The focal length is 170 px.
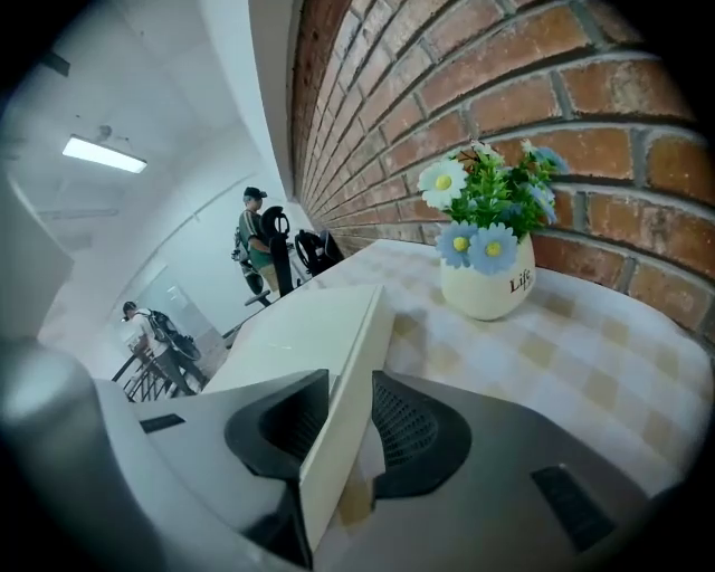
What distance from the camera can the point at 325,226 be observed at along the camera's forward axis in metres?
1.477

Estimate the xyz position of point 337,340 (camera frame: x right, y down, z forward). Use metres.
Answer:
(-0.017, 0.053, 0.169)

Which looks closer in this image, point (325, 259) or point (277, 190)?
point (325, 259)

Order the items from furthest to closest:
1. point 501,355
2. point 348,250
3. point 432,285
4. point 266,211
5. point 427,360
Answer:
point 348,250 → point 266,211 → point 432,285 → point 427,360 → point 501,355

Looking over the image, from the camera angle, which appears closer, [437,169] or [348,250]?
[437,169]

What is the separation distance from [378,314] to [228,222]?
3.057 metres

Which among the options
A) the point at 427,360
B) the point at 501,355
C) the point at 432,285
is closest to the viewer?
the point at 501,355

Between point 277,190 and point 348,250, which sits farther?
point 277,190

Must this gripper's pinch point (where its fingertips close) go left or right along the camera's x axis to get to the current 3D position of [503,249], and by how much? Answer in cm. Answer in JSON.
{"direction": "right", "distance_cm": 10.8}

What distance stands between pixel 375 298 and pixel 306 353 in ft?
0.339

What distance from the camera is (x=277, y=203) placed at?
7.742 feet

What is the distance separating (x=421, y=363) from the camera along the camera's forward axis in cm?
16.8

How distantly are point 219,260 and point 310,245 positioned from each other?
6.720 ft

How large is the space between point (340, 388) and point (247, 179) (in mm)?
3122

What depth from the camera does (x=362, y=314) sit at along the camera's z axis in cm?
19.2

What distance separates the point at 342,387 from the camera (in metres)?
0.126

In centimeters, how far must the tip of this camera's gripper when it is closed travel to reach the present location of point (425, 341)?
12.4

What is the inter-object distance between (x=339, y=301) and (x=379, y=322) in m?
0.069

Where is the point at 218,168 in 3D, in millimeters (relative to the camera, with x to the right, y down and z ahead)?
(-2131, -1883, 1882)

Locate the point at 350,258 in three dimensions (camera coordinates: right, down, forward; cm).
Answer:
(-1.6, -10.7, 60.5)

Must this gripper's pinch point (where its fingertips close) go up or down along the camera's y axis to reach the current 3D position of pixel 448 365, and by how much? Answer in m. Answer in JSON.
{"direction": "down", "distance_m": 0.026}

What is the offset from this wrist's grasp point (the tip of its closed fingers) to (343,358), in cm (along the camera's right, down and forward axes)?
(-0.3, 1.2, 4.3)

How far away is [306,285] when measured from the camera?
583 mm

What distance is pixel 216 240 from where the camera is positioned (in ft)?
7.353

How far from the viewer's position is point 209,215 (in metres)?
2.081

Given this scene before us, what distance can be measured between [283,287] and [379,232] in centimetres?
56.8

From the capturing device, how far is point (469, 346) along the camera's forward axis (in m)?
0.154
